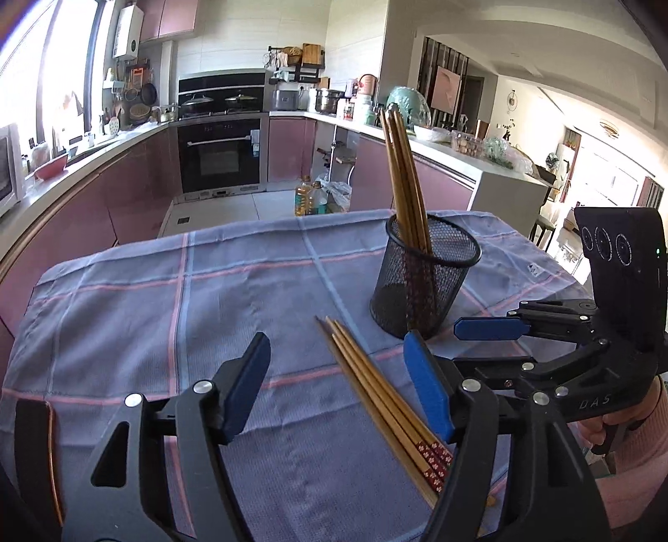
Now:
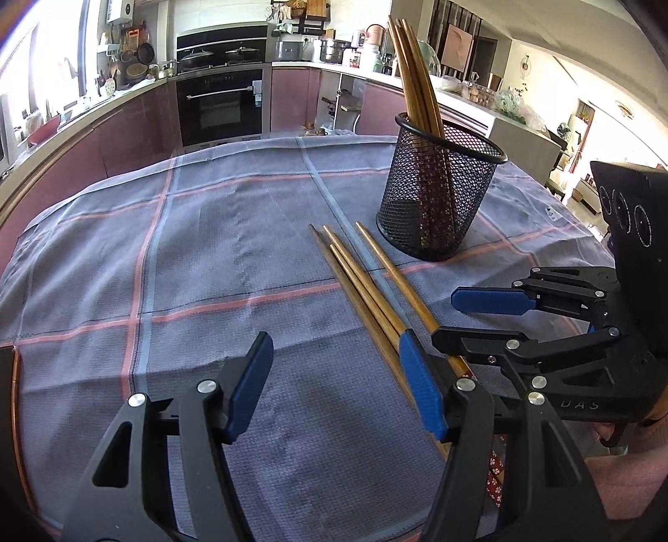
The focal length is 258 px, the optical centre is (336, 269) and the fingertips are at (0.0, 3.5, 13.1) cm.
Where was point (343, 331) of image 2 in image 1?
[345, 406]
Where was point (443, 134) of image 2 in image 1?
[428, 234]
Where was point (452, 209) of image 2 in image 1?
[434, 298]
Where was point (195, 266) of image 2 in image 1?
[221, 351]
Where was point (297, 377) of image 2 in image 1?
[311, 441]
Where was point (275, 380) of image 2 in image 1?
[295, 443]
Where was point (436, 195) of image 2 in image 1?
[419, 290]
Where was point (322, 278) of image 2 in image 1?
[327, 364]
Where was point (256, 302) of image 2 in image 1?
[276, 384]
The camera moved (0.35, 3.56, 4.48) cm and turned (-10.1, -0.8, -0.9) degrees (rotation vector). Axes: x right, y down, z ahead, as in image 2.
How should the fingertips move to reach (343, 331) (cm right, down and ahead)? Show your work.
Match in image 1: (345, 406)
Lens distortion: too large to triangulate
Depth ≈ 14.5 cm
Right of the camera = (x - centre x) · depth / focal length = (343 - 336) · 14.5 / 258 = 0.4 cm
Down from the camera = (y - centre y) · depth / focal length = (331 - 269) · 14.5 / 258 = 3.5 cm
From the fingertips = (right, down, depth) - fingertips = (0.4, 3.5, 14.5) - (0.0, 3.5, 13.1) = (0.4, 0.0, 1.4) cm
Between the fingers? maybe
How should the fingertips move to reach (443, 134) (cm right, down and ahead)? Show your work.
Match in image 1: (428, 234)
Lens distortion: too large to triangulate
Depth ≈ 17.5 cm
Right of the camera ≈ 8.6 cm
Down from the camera ≈ -10.9 cm
From the fingertips = (right, down, depth) - fingertips = (8.6, -10.9, 17.5) - (0.0, 3.5, 13.1) = (8.6, -14.4, 4.4) cm
Between the fingers? no
